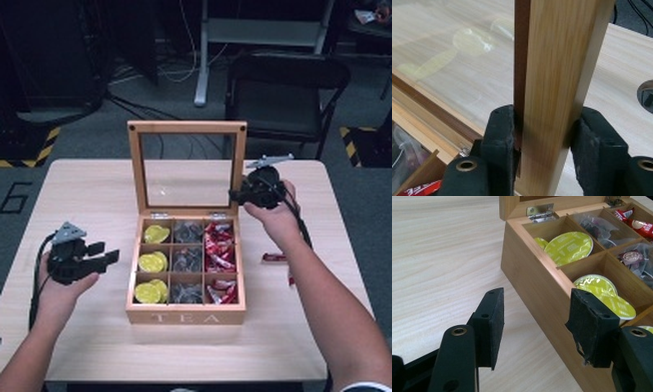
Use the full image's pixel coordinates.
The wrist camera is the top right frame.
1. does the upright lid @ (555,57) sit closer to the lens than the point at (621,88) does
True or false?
True
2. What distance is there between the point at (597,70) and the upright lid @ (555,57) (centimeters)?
Approx. 24.1 centimeters
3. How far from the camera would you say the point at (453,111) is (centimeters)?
Approx. 16.6 centimeters
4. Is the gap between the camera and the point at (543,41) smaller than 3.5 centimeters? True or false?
False
